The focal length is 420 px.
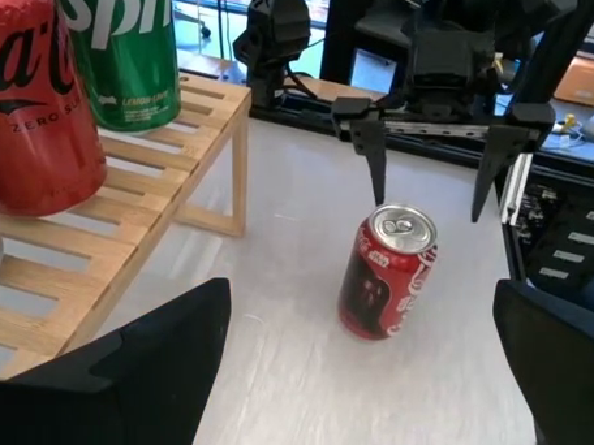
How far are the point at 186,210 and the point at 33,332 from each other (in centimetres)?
29.6

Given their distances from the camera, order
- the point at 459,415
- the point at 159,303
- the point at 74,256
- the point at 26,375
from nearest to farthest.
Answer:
the point at 26,375 < the point at 74,256 < the point at 459,415 < the point at 159,303

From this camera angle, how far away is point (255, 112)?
638mm

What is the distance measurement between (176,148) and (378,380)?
25.2 cm

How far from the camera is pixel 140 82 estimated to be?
265 mm

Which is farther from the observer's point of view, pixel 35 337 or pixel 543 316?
pixel 35 337

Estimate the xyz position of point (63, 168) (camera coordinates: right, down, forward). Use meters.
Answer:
(-0.117, -0.027, 0.214)

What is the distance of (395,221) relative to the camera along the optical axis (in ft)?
1.07

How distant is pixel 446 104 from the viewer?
0.34 meters

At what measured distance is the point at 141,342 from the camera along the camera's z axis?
71 millimetres

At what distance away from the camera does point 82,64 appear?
0.826 feet

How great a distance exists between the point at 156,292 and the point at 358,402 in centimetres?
21.1

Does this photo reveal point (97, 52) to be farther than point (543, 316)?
Yes

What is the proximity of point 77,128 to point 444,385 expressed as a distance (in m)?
0.34

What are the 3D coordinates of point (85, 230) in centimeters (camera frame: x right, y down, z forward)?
(-11.4, 0.5, 22.9)

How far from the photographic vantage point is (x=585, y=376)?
0.07m

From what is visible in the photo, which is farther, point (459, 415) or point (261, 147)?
point (261, 147)

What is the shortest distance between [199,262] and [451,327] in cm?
26.2

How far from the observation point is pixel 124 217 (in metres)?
0.24

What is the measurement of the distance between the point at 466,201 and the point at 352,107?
274 mm

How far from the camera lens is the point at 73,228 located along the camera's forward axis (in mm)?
229

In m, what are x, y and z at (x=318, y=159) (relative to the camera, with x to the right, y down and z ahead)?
(0.030, -0.088, 0.588)

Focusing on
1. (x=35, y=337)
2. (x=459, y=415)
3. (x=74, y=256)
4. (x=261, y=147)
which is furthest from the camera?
(x=261, y=147)
